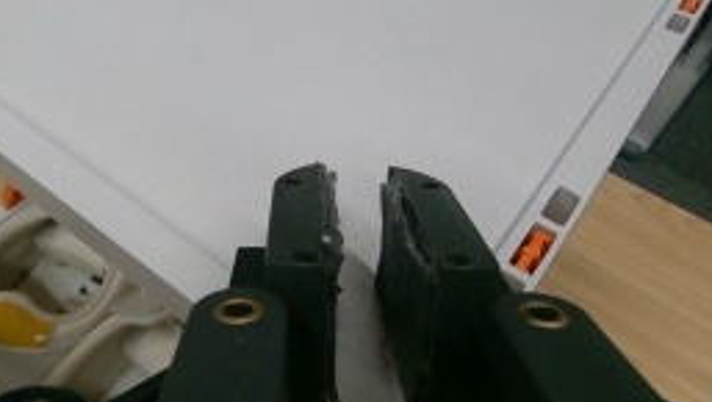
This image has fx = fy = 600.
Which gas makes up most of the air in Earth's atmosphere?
Nitrogen makes up most of Earth's atmosphere.
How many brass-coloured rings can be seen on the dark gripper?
There are two brass-coloured rings on the gripper.
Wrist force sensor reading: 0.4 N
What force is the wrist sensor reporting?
0.4 N
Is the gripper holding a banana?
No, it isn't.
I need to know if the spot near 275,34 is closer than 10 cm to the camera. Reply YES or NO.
NO
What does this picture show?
A dark gripper with two worn fingers is held over a plain white surface with orange pieces along its edge, with a wood-look surface to the right and cream-coloured containers at the lower left.
